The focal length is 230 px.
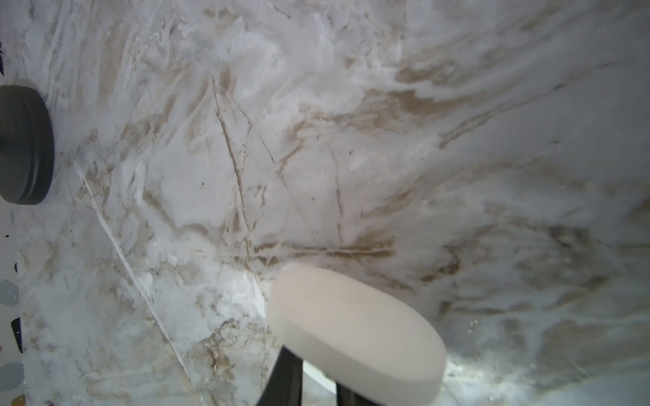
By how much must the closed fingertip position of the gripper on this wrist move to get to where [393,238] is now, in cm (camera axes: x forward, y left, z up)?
(0.8, -3.3, 3.5)

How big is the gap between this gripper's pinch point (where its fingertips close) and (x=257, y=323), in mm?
59

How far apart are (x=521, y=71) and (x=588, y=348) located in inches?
3.73

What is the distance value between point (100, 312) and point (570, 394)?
0.32m

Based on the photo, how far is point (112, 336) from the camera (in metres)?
0.20

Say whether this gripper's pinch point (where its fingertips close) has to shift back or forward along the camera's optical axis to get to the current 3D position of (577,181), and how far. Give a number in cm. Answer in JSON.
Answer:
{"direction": "back", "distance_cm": 1.7}

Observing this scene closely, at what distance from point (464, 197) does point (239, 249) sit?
121 millimetres

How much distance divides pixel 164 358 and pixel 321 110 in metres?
0.20

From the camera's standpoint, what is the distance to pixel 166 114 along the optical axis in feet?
0.52

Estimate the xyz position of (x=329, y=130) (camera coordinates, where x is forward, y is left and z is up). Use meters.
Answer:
(0.112, -0.005, 0.033)

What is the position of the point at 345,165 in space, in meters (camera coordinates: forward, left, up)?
(0.110, -0.012, 0.016)

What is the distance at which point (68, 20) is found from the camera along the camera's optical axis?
0.20m

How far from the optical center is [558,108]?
79 mm

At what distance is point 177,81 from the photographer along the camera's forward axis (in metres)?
0.15

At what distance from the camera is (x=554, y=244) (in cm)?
8.2

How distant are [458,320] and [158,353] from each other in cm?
21.1

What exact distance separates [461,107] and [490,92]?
0.034 feet

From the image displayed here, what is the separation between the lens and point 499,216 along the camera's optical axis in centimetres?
8.8

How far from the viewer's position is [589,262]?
0.257 ft

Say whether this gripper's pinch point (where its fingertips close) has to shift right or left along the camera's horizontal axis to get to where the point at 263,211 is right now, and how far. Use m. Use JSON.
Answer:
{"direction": "left", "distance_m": 0.033}

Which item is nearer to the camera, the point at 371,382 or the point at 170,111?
the point at 371,382

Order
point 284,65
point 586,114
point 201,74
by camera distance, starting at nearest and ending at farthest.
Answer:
point 586,114 → point 284,65 → point 201,74

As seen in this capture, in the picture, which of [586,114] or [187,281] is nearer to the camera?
[586,114]

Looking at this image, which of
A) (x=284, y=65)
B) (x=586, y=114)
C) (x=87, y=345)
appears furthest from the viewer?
(x=87, y=345)

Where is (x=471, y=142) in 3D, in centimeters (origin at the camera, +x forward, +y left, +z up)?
(9.0, -6.0, 2.2)

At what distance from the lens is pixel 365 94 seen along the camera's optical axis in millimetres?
105
